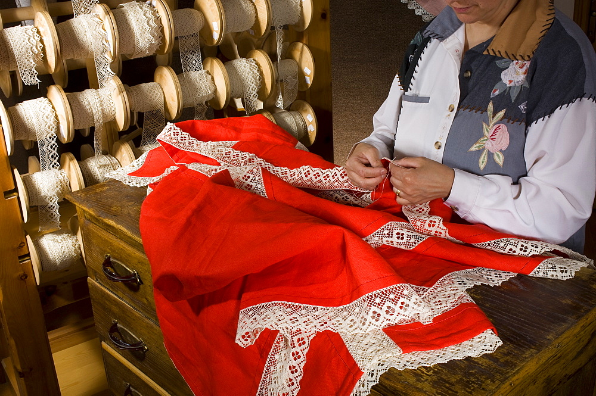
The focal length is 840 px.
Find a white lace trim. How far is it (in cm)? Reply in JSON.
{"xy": [250, 161], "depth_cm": 150.9}
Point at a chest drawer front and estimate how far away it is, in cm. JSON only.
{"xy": [119, 268], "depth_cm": 154.0}
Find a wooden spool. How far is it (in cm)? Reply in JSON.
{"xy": [68, 112], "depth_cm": 167.1}
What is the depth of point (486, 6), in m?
1.367
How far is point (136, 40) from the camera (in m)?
1.685
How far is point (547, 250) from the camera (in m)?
1.279
